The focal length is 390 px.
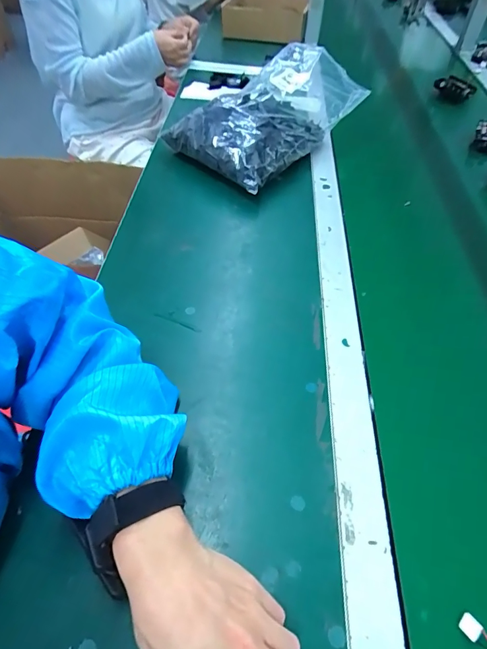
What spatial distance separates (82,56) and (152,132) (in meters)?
0.26

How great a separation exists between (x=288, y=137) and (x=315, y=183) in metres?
0.09

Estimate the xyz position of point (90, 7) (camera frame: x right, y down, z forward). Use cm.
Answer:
(-36.8, -76.5, 93.8)

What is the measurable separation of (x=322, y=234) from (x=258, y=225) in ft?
0.32

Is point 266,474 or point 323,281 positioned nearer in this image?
point 266,474

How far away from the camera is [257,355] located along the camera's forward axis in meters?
0.45

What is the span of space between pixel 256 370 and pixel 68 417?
0.21m

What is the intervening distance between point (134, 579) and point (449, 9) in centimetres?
168.3

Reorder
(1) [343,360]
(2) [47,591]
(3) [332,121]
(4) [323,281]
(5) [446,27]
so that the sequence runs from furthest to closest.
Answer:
(5) [446,27] > (3) [332,121] > (4) [323,281] > (1) [343,360] > (2) [47,591]

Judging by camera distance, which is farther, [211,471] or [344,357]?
[344,357]

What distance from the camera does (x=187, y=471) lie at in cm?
36.8

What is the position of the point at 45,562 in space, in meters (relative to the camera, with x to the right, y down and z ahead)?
(-0.163, 0.196, 0.319)

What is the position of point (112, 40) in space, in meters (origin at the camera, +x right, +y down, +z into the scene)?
(-0.339, -0.735, 1.006)

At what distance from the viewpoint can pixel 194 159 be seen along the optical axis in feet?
2.22

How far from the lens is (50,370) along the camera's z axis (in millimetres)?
305

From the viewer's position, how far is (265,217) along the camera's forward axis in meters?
0.62

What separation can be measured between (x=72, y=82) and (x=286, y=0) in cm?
65.2

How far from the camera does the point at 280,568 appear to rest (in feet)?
1.05

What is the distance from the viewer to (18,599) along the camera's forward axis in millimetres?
305

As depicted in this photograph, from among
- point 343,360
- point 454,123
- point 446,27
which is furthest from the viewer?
point 446,27

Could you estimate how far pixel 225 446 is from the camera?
380 millimetres

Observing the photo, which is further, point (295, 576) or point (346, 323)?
point (346, 323)

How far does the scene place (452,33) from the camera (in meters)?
1.34
